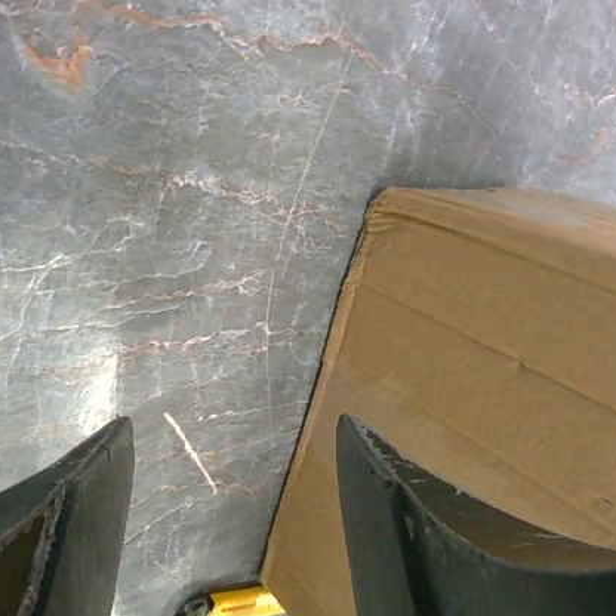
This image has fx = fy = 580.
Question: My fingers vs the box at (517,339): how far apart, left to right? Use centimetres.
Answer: 10.7 right

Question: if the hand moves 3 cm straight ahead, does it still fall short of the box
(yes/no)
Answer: yes

